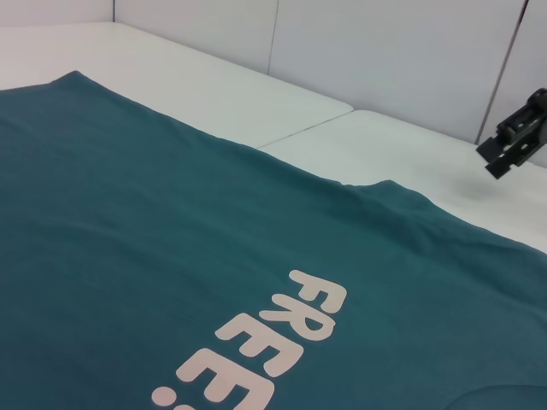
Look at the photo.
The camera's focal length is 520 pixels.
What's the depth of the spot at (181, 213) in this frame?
Approximately 465 mm.
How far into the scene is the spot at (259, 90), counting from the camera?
Approximately 865 mm.
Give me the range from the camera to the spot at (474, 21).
Approximately 743 mm.
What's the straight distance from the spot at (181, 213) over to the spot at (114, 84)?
Approximately 369 mm.
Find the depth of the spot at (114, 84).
Approximately 753 mm.
